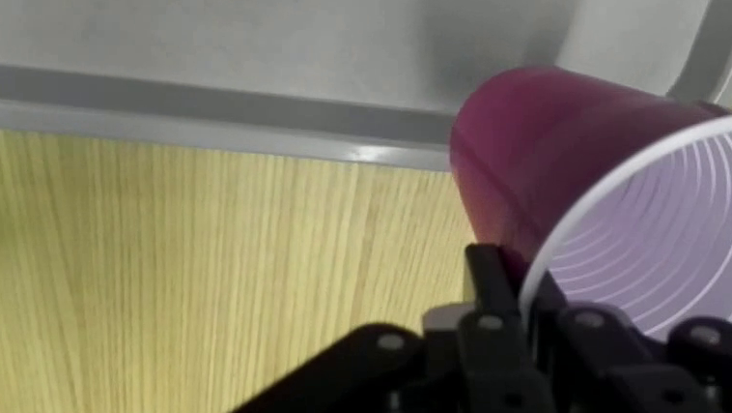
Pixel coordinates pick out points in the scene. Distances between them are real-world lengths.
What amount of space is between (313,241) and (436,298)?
69mm

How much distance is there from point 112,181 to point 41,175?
0.095 feet

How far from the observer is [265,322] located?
0.346m

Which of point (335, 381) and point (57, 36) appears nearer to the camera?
point (335, 381)

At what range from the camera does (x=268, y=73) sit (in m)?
0.283

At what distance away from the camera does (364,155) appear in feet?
0.947

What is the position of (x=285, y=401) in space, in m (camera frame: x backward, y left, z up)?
(-0.105, 0.012, -0.029)

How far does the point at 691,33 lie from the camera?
289 mm

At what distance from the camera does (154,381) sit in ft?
1.173

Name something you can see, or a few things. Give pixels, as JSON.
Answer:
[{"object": "magenta cup", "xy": [546, 132]}]

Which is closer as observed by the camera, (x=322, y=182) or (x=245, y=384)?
(x=322, y=182)

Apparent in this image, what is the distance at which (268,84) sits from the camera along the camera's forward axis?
0.285 meters

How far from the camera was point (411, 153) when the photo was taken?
29.1 centimetres

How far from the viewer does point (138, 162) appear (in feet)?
0.983

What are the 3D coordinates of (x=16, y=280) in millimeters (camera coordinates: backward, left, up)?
(-322, 159, -34)

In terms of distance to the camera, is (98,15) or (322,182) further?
(322,182)

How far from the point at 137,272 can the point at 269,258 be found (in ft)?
0.200

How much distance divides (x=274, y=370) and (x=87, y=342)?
9.2cm
